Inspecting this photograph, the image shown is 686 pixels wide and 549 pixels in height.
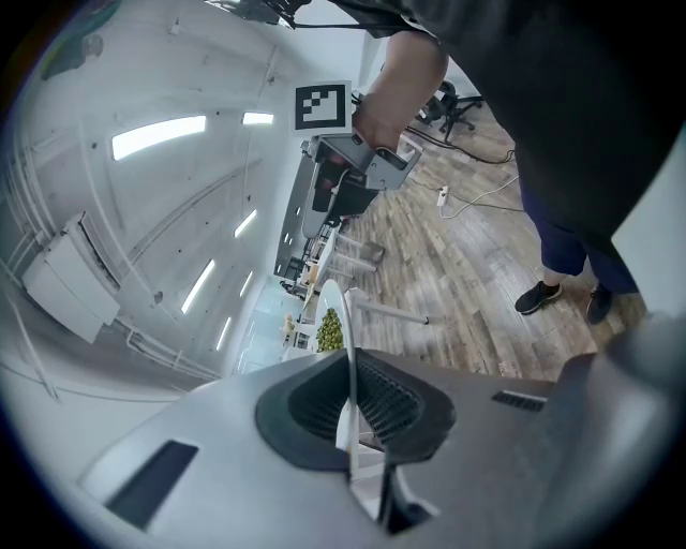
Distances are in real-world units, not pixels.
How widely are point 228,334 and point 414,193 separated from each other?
21.387 ft

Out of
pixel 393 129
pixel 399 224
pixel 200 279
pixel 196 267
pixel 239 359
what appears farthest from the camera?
pixel 239 359

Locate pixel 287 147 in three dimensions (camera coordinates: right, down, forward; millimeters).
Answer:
(-1620, -3580, 3787)

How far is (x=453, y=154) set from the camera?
4.453 feet

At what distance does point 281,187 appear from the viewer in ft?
15.296

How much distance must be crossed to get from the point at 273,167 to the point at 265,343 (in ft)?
19.361

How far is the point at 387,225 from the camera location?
2.468m

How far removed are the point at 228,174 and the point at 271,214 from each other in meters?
2.272

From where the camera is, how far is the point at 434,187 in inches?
62.55

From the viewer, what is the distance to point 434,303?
1.211m

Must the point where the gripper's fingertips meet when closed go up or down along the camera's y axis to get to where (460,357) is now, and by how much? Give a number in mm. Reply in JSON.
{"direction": "down", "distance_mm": 499}

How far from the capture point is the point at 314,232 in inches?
8.53

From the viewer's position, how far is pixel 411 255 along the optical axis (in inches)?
67.08

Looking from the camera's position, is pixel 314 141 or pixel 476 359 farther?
pixel 476 359

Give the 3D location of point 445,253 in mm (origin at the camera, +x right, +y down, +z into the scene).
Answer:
(864, -166, 1255)

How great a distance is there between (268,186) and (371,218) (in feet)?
12.032

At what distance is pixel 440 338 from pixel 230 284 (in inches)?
247.59

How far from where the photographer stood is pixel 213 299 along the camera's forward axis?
4741mm

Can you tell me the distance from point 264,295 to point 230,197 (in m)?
3.473

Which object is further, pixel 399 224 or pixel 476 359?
pixel 399 224

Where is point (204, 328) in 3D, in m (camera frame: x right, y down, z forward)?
(-4.759, 1.892, 4.304)

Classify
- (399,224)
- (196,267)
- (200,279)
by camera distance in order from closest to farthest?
(399,224)
(200,279)
(196,267)

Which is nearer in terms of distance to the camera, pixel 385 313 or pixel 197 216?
pixel 385 313

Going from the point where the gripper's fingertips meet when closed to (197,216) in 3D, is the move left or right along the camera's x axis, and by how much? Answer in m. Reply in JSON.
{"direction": "left", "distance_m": 3.164}

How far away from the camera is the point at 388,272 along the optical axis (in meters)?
2.039

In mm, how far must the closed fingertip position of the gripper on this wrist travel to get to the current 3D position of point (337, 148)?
184

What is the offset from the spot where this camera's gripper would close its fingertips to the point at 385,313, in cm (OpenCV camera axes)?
(27.6, 23.2, 98.6)
